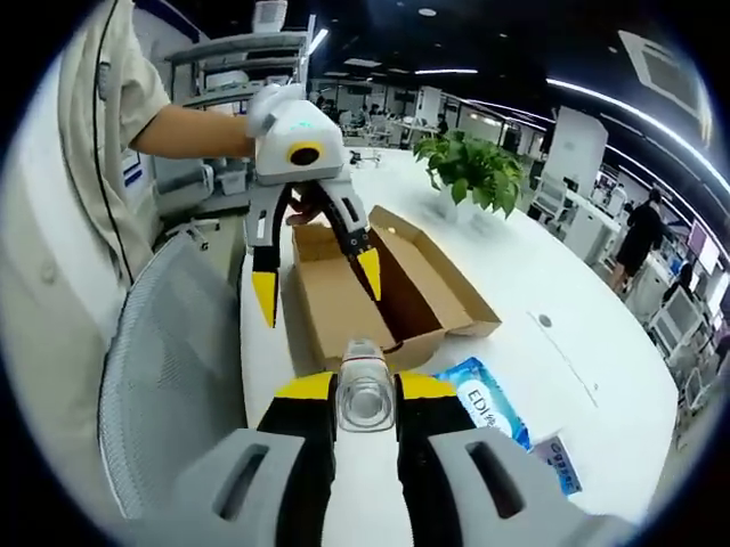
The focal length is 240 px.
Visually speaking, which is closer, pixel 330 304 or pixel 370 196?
pixel 330 304

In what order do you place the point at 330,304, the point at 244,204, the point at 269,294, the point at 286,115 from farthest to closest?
the point at 244,204 > the point at 330,304 > the point at 269,294 > the point at 286,115

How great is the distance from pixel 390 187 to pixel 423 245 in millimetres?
483

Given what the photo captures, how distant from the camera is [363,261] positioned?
0.217 metres

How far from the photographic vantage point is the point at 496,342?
379 mm

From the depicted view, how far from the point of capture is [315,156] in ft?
0.552

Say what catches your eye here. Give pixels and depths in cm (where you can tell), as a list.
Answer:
- bottle (365, 381): 10.4 cm
- shoe box (413, 304): 34.5 cm
- blue soft pack (492, 405): 24.7 cm
- green potted plant (473, 171): 59.8 cm
- table (570, 296): 50.8 cm
- small blue-and-white packet (559, 462)

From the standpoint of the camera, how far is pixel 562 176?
3486mm

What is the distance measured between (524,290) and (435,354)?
337 mm

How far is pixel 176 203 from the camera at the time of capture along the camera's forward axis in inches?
57.36

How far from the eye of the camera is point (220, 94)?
82.09 inches

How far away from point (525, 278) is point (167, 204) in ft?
7.614

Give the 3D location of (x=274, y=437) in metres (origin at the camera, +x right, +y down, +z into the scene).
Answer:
(-0.027, 0.049, 0.054)

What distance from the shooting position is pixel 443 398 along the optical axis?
0.080 metres

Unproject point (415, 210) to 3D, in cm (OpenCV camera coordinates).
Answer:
(16.7, -19.9, 78.2)

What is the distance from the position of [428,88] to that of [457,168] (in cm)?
654.4

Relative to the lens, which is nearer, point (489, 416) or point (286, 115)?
point (286, 115)

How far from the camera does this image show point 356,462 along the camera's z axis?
0.217 m
